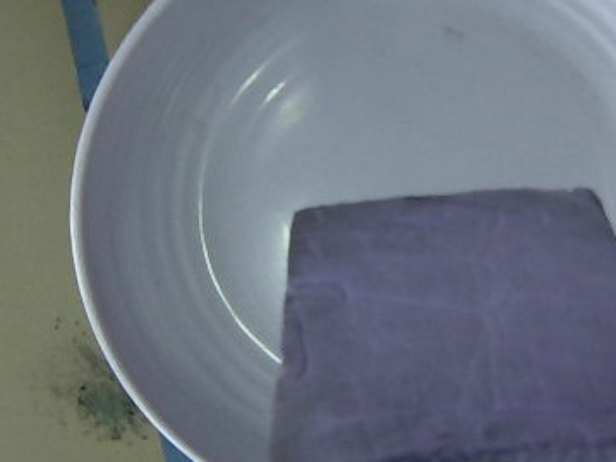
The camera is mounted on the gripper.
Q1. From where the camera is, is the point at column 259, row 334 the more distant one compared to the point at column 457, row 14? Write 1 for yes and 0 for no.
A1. 1

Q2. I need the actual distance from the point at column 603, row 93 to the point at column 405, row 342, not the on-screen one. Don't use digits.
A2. one hundred thirty-seven millimetres

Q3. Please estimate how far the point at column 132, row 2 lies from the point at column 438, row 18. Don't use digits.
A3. eighty-eight millimetres

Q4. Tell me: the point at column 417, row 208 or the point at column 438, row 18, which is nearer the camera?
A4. the point at column 417, row 208

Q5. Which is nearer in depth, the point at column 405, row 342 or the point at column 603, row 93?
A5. the point at column 405, row 342

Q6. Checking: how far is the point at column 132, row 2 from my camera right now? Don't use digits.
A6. two hundred thirty-three millimetres

